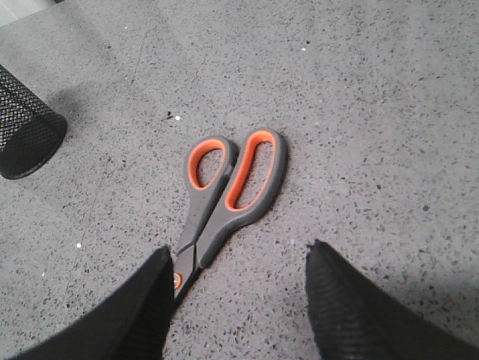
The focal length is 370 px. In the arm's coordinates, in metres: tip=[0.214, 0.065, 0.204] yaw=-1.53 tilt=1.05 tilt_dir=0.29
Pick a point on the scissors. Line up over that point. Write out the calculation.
Scissors: pixel (224, 195)
Where the gripper would land: (321, 334)
Error right in the image ≈ -0.046 m
Error up in the image ≈ 0.089 m
Image right, in the arm's axes = (cos(yaw), sin(yaw)) = (cos(-1.53), sin(-1.53)) = (0.041, -0.999)
Image up, in the arm's axes = (-sin(yaw), cos(yaw)) = (0.999, 0.041)
Move = error right × image right + error up × image up = -0.046 × (0.041, -0.999) + 0.089 × (0.999, 0.041) = (0.087, 0.050) m
Target = tip + move = (0.214, 0.065) + (0.087, 0.050) = (0.301, 0.115) m
Length of the move = √(0.087² + 0.050²) = 0.100 m
Lined up to begin with (within 0.02 m)? 0.100 ≥ 0.02, so no
